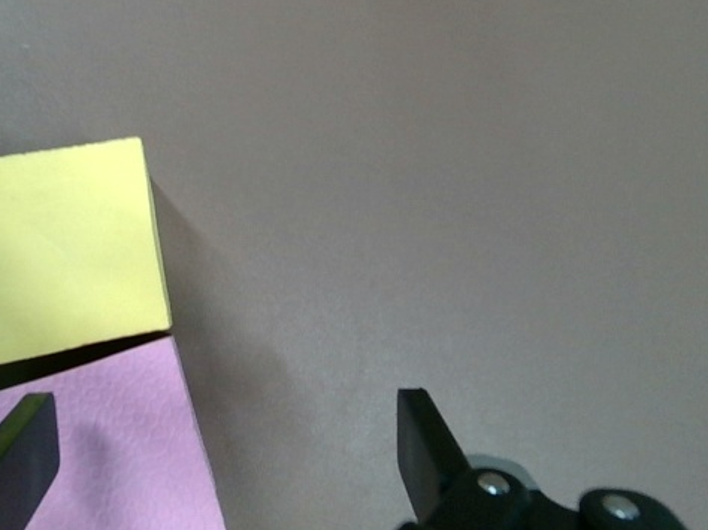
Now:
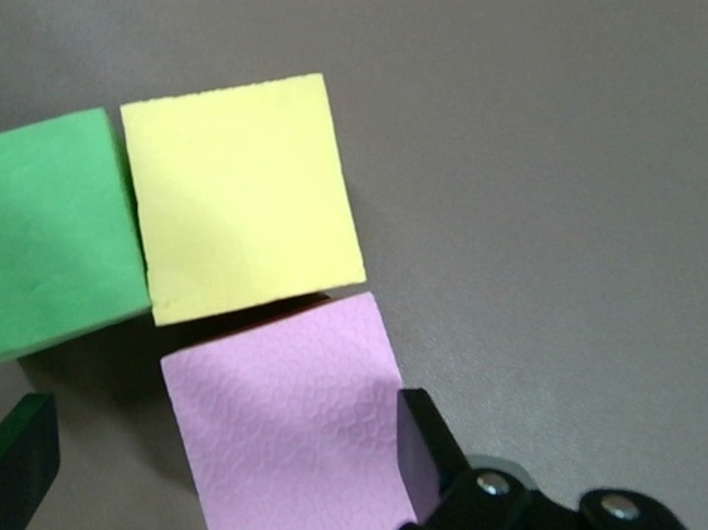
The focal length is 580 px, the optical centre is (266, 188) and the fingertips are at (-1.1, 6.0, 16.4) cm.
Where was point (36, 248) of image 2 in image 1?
out of view
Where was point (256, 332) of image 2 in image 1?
[61, 375]
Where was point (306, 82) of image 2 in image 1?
[125, 145]
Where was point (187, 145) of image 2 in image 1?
[9, 202]
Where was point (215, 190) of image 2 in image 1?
[33, 244]
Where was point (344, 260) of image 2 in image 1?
[149, 309]
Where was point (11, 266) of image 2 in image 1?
out of view
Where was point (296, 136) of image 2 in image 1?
[112, 195]
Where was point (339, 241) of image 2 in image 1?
[146, 292]
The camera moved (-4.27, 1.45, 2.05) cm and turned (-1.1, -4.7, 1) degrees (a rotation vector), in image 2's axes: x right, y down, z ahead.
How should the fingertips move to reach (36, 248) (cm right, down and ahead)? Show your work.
In image 1: out of view, so can't triangulate
Estimated depth ≈ 15.7 cm
Right of the camera = (x − centre x) × depth / focal length = (36 − 266) × 15.7 / 580 = -6.2 cm
Down from the camera = (y − centre y) × depth / focal length = (248 − 188) × 15.7 / 580 = 1.6 cm
From the fingertips = (right, down, depth) − fingertips = (-6.2, 1.6, 15.7) − (-1.1, 6.0, 16.4) = (-5.1, -4.4, -0.7) cm
Between the fingers? no
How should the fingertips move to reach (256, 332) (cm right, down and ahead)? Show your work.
In image 1: (61, 375)
Lens distortion: small
Without the rotation = (61, 375) rotated by (1.1, 4.7, -1) degrees = (117, 361)
Parallax in x = 117 − 256 = -139 px
Pixels from centre = 117 − 266 = -149 px
Depth = (focal length × move right − pixels from centre × move ahead) / parallax = (580 × (-4.27) − (-149) × 2.05) / (-139) = (-2476.6 − (-305.45)) / (-139) = -2171.15 / (-139) = 15.6 cm
Right of the camera = (x − centre x) × depth / focal length = (256 − 266) × 15.6 / 580 = -0.3 cm
Down from the camera = (y − centre y) × depth / focal length = (332 − 188) × 15.6 / 580 = 3.9 cm
From the fingertips = (right, down, depth) − fingertips = (-0.3, 3.9, 15.6) − (-1.1, 6.0, 16.4) = (0.8, -2.1, -0.8) cm
Between the fingers? no
